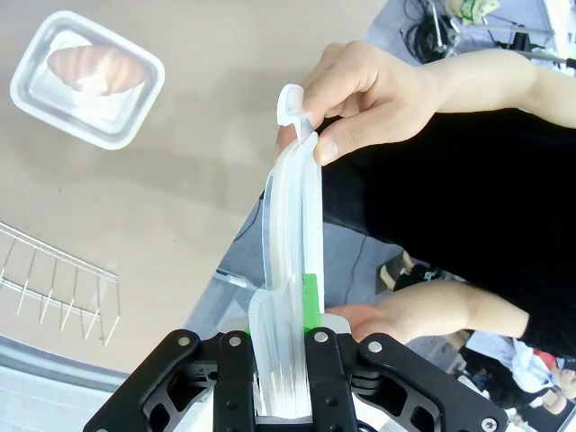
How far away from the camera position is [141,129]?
43.0cm

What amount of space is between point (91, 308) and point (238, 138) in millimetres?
384

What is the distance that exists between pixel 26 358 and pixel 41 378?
0.125m

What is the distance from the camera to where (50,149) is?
0.367 m

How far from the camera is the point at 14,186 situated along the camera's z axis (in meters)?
0.351

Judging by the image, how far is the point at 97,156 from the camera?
0.409 meters

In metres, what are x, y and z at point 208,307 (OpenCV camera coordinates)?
(-0.407, 0.428, 1.600)

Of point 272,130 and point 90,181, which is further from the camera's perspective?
point 272,130

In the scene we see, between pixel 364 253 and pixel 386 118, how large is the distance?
80.03 inches

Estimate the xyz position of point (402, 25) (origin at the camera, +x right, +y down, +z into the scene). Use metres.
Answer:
(0.684, -1.181, 1.628)

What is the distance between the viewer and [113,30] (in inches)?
13.86

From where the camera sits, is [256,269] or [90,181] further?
[256,269]

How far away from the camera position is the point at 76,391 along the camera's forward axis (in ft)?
4.163

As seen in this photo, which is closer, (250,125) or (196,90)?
(196,90)

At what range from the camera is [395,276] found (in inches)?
89.93

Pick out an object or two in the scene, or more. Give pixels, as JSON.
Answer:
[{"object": "loose clear lid", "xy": [290, 298]}]

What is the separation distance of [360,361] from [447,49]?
2.299 m

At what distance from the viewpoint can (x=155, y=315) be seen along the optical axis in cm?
55.0
